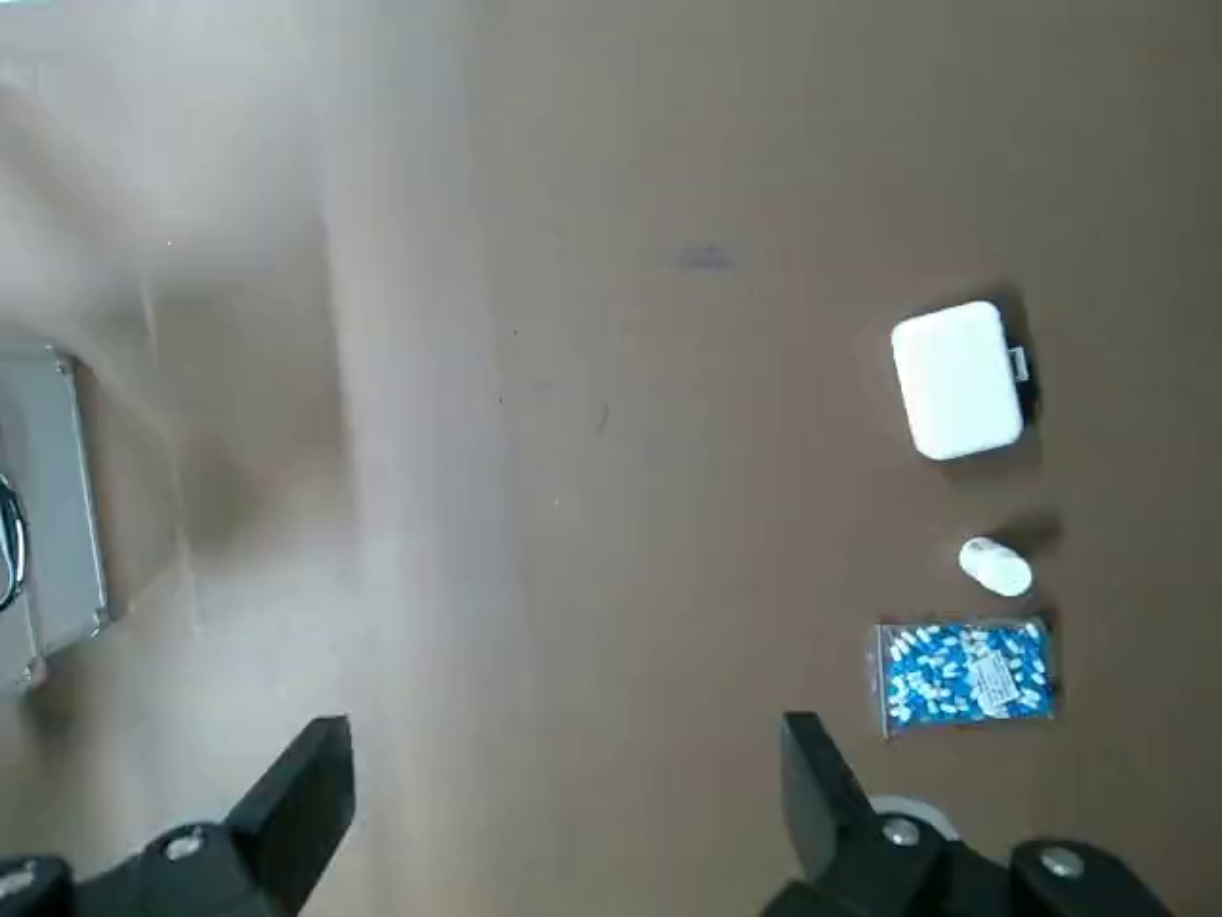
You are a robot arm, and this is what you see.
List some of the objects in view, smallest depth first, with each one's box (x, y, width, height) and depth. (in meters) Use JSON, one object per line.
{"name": "white square box", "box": [892, 300, 135, 160], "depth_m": 0.541}
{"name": "small white bottle", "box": [959, 537, 74, 61], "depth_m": 0.546}
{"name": "bag of blue beads", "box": [874, 617, 180, 119], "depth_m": 0.592}
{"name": "gray metal case", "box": [0, 340, 107, 350], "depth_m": 0.599}

